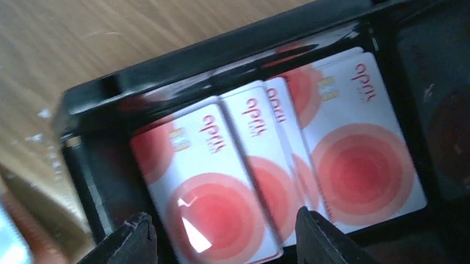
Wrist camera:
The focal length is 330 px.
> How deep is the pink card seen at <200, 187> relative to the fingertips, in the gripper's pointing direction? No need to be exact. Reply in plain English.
Along where the gripper points, the separation between its tips and the pink card seen at <200, 187> is 3 in.
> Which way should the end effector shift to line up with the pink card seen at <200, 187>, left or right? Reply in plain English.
In the photo, the pink card seen at <200, 187> is found to the left of the gripper.
